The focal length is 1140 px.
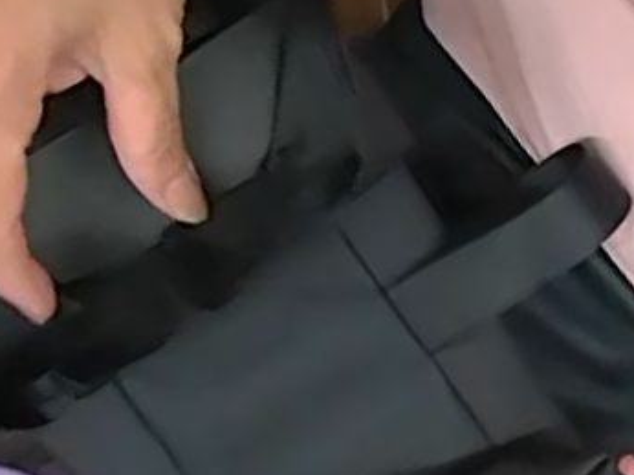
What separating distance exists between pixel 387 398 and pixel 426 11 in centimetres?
18.6

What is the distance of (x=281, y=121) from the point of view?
36.2 cm

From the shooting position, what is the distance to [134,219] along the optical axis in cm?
38.8

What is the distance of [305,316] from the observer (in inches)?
14.58

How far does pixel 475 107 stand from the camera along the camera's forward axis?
434mm

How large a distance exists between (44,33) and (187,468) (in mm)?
145

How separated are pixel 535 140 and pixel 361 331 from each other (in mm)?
103

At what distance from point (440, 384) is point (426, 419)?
0.041ft

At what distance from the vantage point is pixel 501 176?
0.416m

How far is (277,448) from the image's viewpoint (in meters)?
0.367

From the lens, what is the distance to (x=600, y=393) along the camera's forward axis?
0.445 meters

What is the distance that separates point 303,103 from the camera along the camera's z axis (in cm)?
36.1

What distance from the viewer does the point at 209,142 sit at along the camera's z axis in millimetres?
364

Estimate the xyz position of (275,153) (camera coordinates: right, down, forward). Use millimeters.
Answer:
(-13, -26, 363)

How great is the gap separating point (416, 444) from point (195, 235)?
98mm

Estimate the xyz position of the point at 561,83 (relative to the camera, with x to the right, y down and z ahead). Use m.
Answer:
(0.084, -0.053, 0.389)

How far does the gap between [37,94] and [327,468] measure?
14.7 cm

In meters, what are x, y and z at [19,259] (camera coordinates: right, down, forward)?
(-0.084, 0.007, 0.334)
